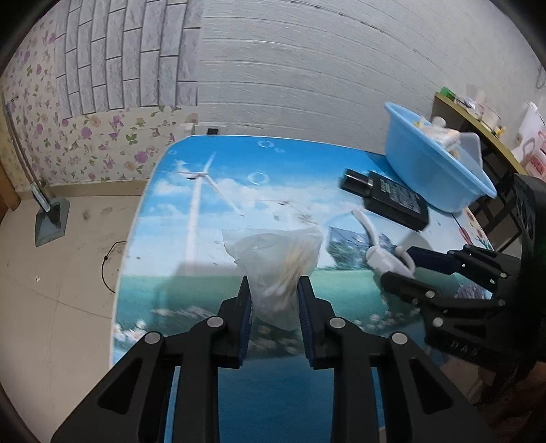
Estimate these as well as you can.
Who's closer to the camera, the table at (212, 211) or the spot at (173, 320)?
spot at (173, 320)
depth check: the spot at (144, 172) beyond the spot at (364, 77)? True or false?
True
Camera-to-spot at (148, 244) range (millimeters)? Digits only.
150
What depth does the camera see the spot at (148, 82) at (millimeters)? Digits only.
475
